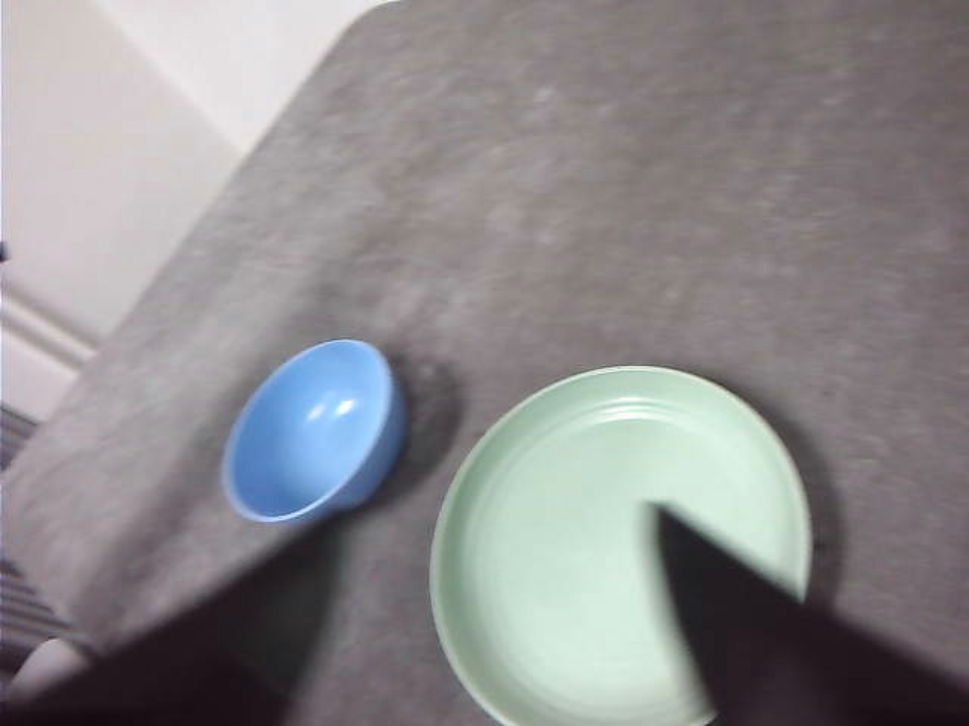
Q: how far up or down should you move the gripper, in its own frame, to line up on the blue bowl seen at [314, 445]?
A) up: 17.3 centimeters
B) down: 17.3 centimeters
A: B
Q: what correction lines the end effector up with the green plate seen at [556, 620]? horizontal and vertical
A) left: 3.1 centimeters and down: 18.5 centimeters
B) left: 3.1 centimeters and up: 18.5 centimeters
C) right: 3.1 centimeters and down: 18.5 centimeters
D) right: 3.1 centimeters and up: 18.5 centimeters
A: C
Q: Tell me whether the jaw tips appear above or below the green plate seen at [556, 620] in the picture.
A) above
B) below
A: A
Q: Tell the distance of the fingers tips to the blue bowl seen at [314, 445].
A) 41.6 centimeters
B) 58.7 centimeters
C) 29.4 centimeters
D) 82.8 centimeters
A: A
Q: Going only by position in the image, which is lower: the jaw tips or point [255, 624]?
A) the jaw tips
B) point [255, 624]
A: B
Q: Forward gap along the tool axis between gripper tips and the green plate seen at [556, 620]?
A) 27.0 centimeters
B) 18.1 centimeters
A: B
